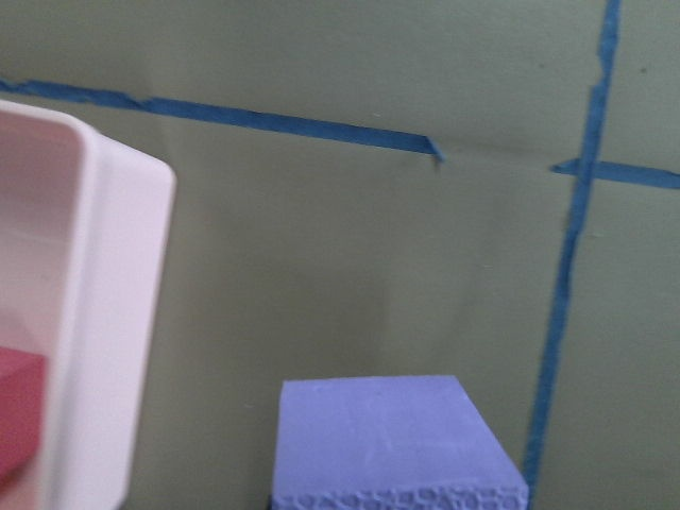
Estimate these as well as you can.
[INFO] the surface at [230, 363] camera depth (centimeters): 32
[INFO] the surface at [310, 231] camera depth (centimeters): 31
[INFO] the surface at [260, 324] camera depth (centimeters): 32
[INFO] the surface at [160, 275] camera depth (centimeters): 32
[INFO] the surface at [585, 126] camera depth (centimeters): 29
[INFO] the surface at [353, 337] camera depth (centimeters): 31
